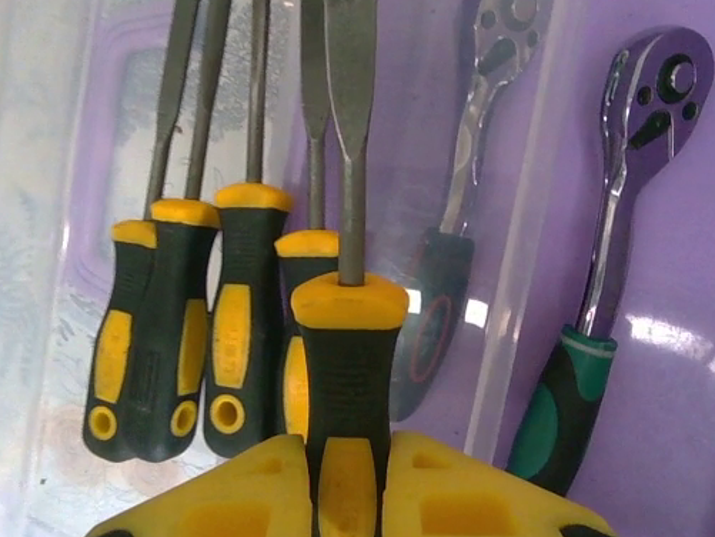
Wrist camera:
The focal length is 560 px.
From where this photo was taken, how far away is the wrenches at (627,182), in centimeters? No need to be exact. The wrenches at (627,182) sits 16 centimeters from the camera.
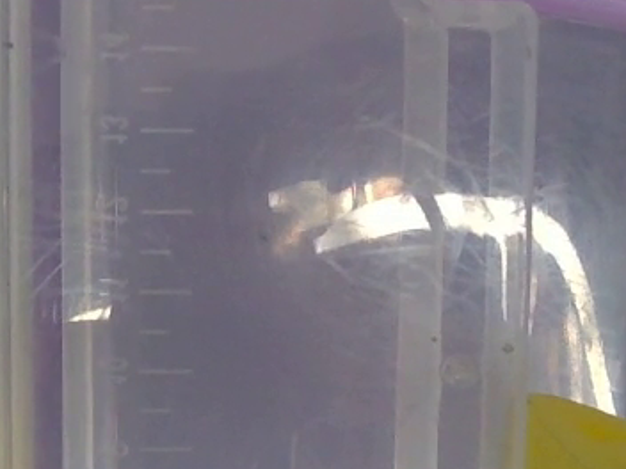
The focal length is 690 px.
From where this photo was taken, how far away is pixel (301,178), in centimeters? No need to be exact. Pixel (301,178) sits 19 centimeters from the camera.
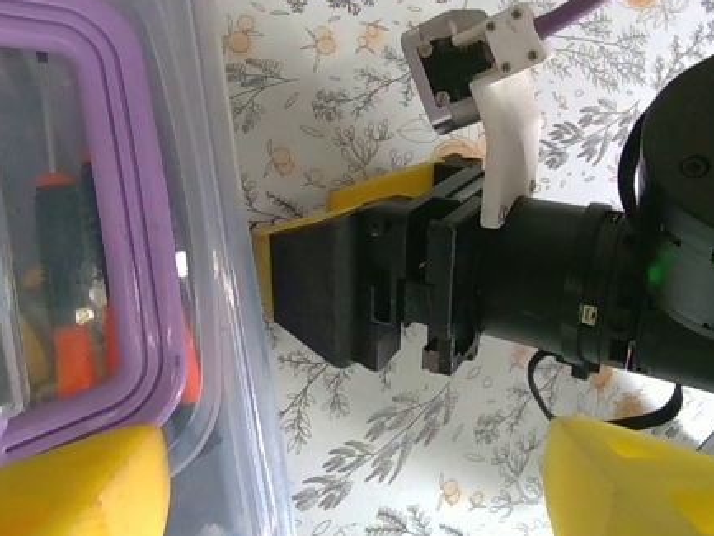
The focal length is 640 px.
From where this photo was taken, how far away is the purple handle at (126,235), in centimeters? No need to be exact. The purple handle at (126,235) sits 17 centimeters from the camera.
